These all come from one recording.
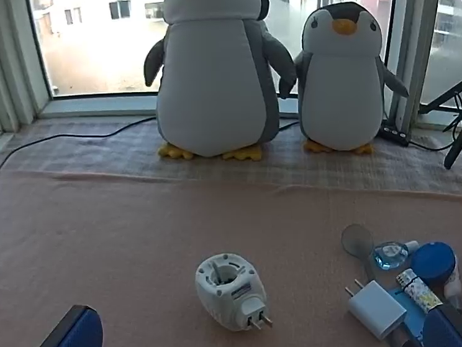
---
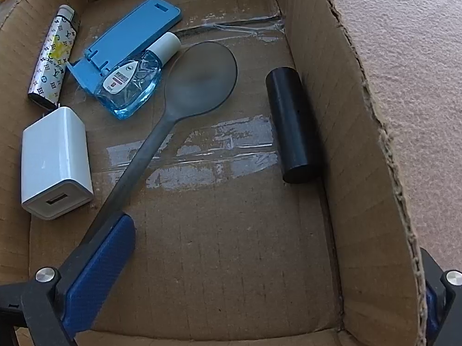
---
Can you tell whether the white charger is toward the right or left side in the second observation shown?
left
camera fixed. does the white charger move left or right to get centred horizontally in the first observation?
left
